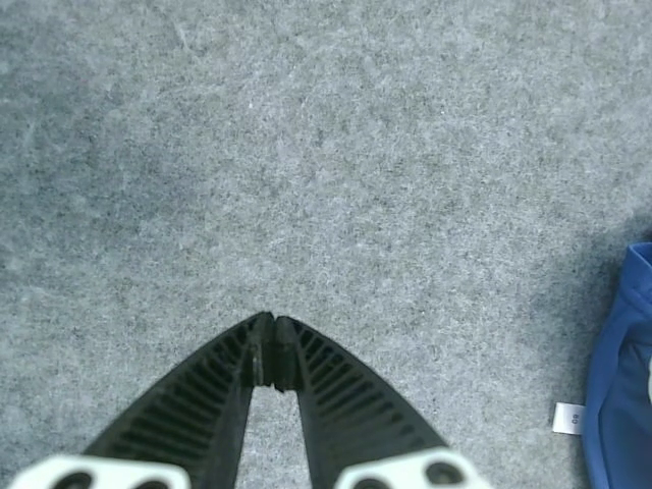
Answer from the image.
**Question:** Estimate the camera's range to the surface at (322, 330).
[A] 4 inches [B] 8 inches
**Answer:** B

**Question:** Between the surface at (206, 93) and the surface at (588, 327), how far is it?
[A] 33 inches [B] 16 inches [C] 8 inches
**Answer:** C

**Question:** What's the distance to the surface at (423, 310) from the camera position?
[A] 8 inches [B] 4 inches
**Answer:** A

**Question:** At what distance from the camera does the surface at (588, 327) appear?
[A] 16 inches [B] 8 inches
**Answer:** B

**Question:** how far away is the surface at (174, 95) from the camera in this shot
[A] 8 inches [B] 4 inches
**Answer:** A

